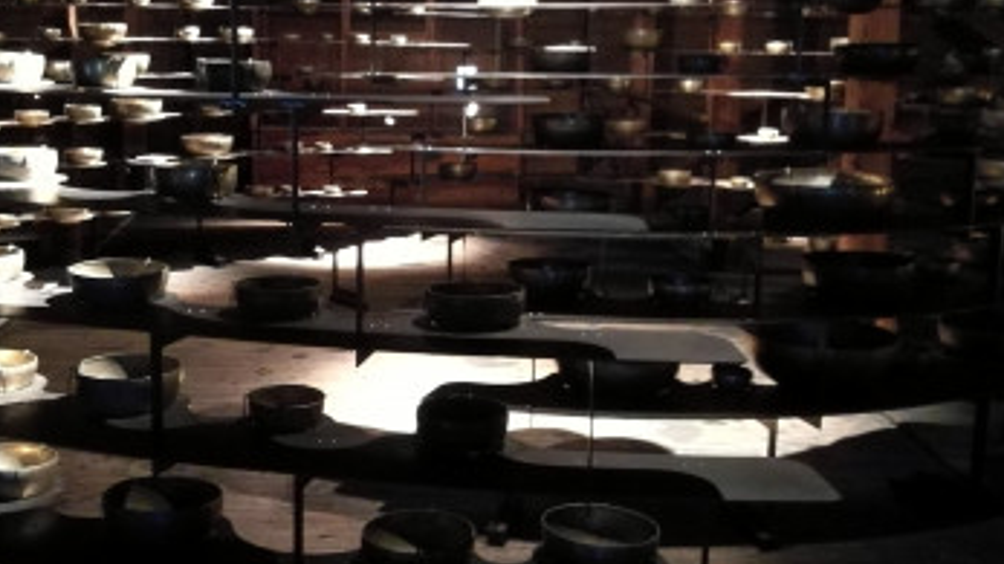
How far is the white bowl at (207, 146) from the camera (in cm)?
764.1
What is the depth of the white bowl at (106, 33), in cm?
760.5
